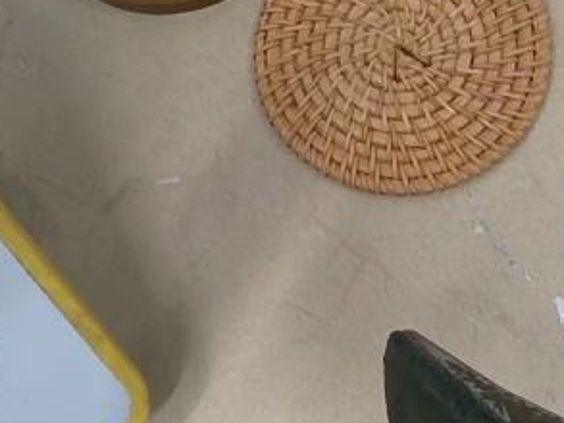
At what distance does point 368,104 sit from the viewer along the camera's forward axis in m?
0.258

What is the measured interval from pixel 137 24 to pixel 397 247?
12.5cm

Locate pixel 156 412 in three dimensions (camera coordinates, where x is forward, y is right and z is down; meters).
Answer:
(0.265, -0.045, 0.072)

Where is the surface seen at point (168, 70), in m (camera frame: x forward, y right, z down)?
(0.273, -0.042, -0.052)

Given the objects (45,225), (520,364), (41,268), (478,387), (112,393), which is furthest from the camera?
(45,225)

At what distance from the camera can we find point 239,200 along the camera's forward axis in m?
0.266

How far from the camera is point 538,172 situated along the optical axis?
0.256 metres

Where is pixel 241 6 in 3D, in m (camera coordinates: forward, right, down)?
(0.271, -0.015, -0.074)

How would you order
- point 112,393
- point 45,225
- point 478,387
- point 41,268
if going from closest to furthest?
1. point 478,387
2. point 41,268
3. point 112,393
4. point 45,225

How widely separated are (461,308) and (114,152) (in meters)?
0.134

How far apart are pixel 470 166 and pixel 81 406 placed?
0.489 feet

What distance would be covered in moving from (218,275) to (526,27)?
0.438 ft

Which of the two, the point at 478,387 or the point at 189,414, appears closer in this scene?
the point at 478,387

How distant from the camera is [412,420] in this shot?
5.06 inches

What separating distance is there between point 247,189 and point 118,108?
0.188 ft

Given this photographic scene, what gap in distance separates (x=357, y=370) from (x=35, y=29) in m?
0.173

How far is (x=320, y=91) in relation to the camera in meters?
0.261

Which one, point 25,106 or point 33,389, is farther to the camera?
point 25,106

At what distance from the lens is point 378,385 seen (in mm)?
257

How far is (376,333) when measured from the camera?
25.8 cm

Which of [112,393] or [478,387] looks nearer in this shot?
[478,387]

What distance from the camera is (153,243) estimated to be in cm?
26.9

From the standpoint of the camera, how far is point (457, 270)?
256 mm
